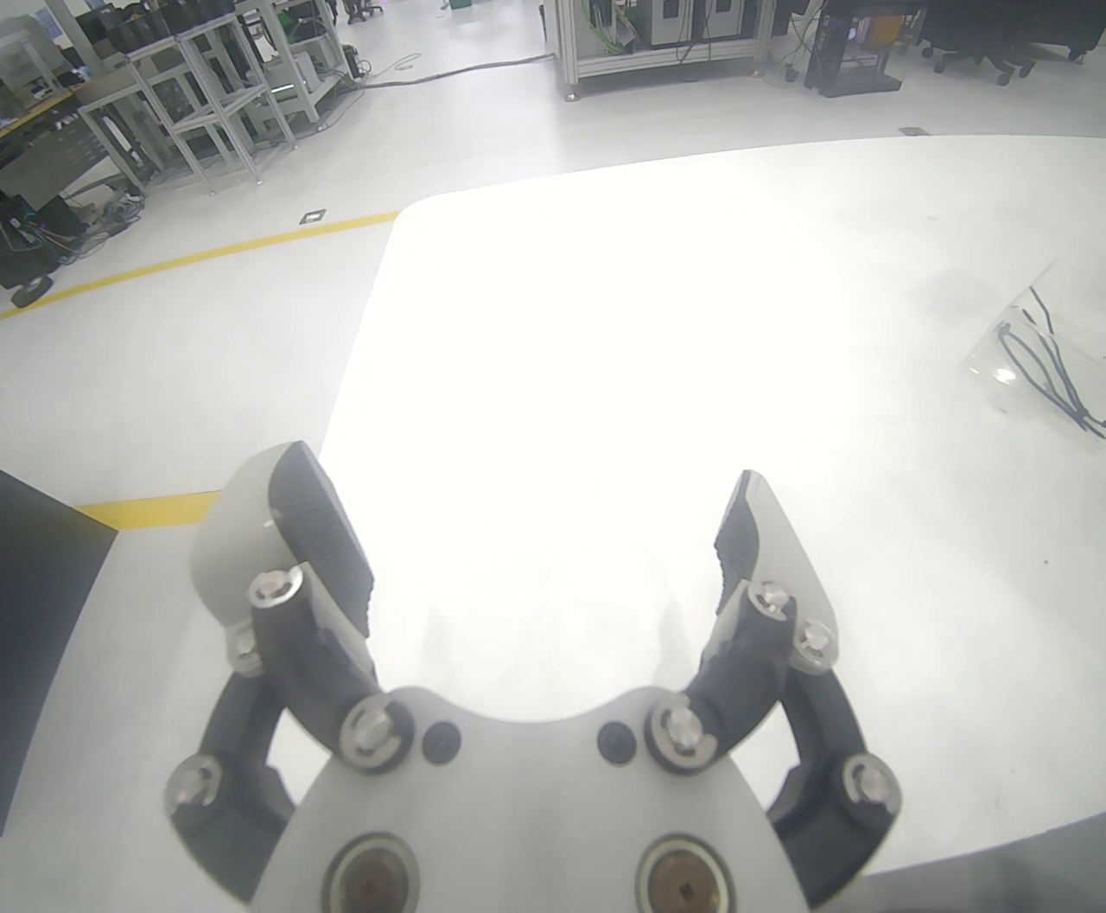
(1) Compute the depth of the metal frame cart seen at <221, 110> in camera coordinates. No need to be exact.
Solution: About 220 cm from the camera.
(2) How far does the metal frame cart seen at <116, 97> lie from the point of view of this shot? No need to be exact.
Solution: Roughly 229 cm from the viewpoint.
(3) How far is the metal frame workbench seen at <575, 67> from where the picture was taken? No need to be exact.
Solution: Estimated at 242 cm.
